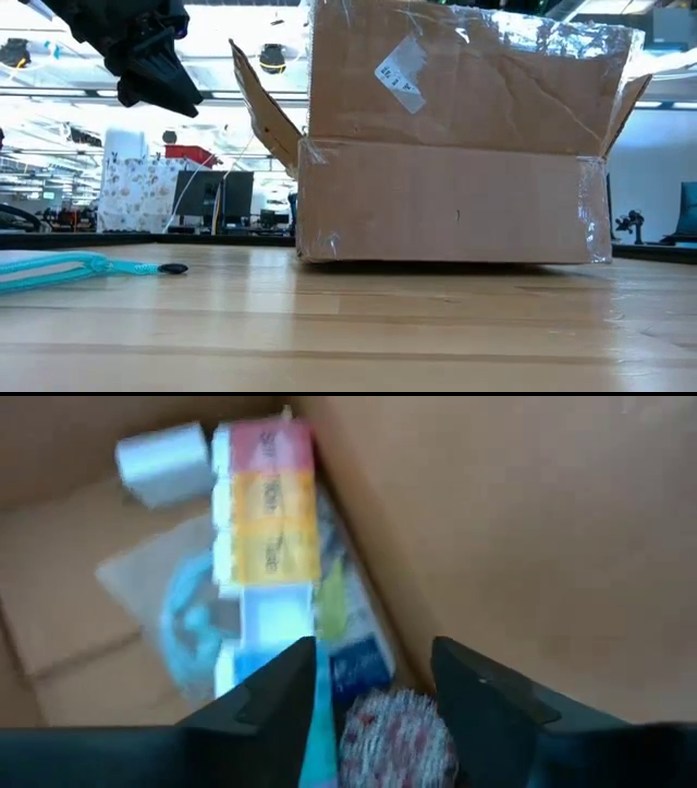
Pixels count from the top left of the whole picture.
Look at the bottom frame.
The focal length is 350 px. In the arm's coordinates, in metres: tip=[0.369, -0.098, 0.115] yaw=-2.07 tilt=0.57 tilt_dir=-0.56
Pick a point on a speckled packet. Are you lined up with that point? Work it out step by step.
Speckled packet: at (394, 727)
Going straight down, the gripper lands at: (356, 658)
Offset right in the image ≈ 0.017 m
Offset up in the image ≈ -0.034 m
Image right, in the arm's axes = (cos(yaw), sin(yaw)) = (cos(-2.07), sin(-2.07)) = (-0.479, -0.878)
Image up, in the arm's axes = (-sin(yaw), cos(yaw)) = (0.878, -0.479)
Move = offset right × image right + offset up × image up = 0.017 × (-0.479, -0.878) + (-0.034) × (0.878, -0.479) = (-0.038, 0.001) m
Goal = tip + move = (0.369, -0.098) + (-0.038, 0.001) = (0.331, -0.097) m
Length of the move = √((-0.038)² + 0.001²) = 0.038 m
Lined up (within 0.02 m)? 0.038 ≥ 0.02, so no
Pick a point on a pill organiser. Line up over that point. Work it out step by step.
Pill organiser: at (264, 539)
Going straight down, the gripper lands at: (356, 658)
Offset right in the image ≈ -0.050 m
Offset up in the image ≈ 0.060 m
Image right, in the arm's axes = (cos(yaw), sin(yaw)) = (cos(-2.07), sin(-2.07)) = (-0.479, -0.878)
Image up, in the arm's axes = (-sin(yaw), cos(yaw)) = (0.878, -0.479)
Move = offset right × image right + offset up × image up = -0.050 × (-0.479, -0.878) + 0.060 × (0.878, -0.479) = (0.077, 0.015) m
Goal = tip + move = (0.369, -0.098) + (0.077, 0.015) = (0.446, -0.083) m
Length of the move = √(0.077² + 0.015²) = 0.078 m
Already lined up (within 0.02 m)? 0.078 ≥ 0.02, so no
